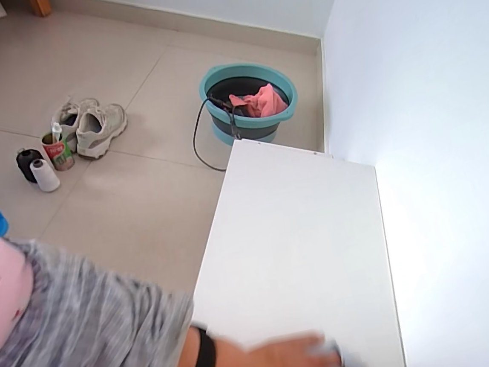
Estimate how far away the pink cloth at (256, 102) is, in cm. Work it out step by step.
Opposite edges: (233, 107), (278, 94)
Actual size ≈ 18.1 cm
Apparent size = √((278 - 233)² + (107 - 94)²) = 47 px
Focal length ≈ 310 px
Depth = focal length × actual size / apparent size = 310 × 18.1 / 47 = 119.4 cm
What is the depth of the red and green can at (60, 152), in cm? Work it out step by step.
Opposite edges: (47, 132), (68, 169)
Actual size ≈ 13.5 cm
Apparent size = √((68 - 47)² + (169 - 132)²) = 43 px
Depth = focal length × actual size / apparent size = 310 × 13.5 / 43 = 97.3 cm
